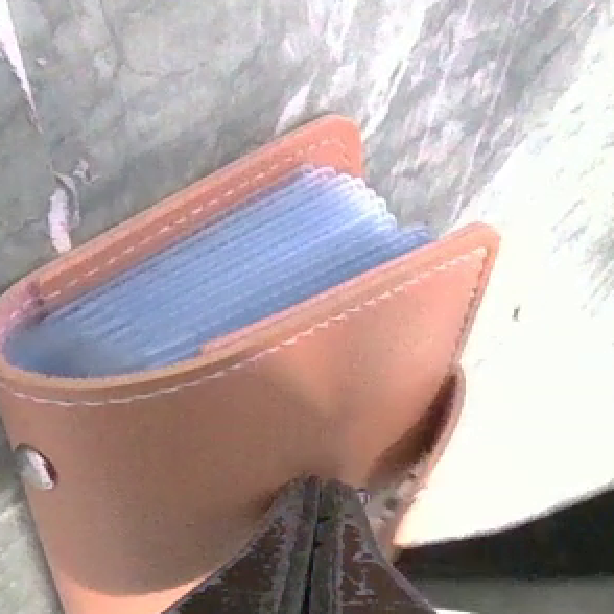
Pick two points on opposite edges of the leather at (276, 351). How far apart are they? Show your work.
Physical span ≈ 7.5 cm
Edges: (49, 463), (496, 245)
Span in pixels = √((496 - 49)² + (463 - 245)²) = 497 px
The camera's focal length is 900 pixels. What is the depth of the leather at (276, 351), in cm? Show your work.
Depth = focal length × physical span / span in pixels = 900 × 7.5 / 497 = 13.6 cm
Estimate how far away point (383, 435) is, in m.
0.154
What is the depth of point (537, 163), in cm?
20.5
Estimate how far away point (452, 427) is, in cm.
16.8
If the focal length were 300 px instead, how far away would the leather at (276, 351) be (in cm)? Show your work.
Depth = focal length × physical span / span in pixels = 300 × 7.5 / 497 = 4.5 cm
